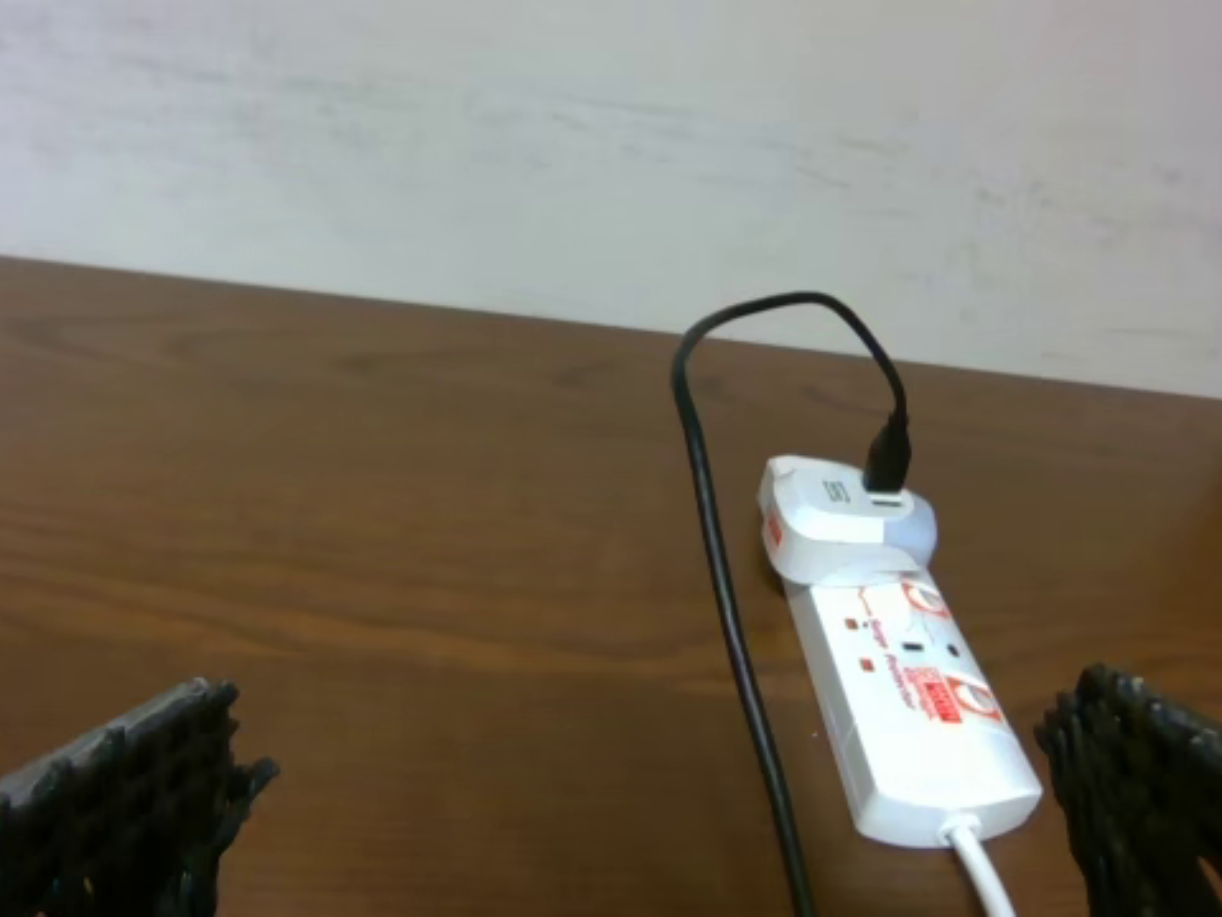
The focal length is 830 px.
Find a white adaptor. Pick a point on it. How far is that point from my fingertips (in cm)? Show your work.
Where the fingertips would meet: at (624, 758), depth ≈ 9.5 cm
White adaptor: at (943, 785), depth ≈ 27.0 cm
Forward = object depth − fingertip depth = 27.0 − 9.5 = 17.5 cm
Right of the fingertips ≈ 10.4 cm
Down from the fingertips ≈ 7.4 cm
Straight-line distance = √(forward² + right² + down²) = √(17.5² + 10.4² + 7.4²) = 21.7 cm
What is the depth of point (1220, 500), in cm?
50.8
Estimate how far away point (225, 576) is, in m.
0.340
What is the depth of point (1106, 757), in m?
0.083
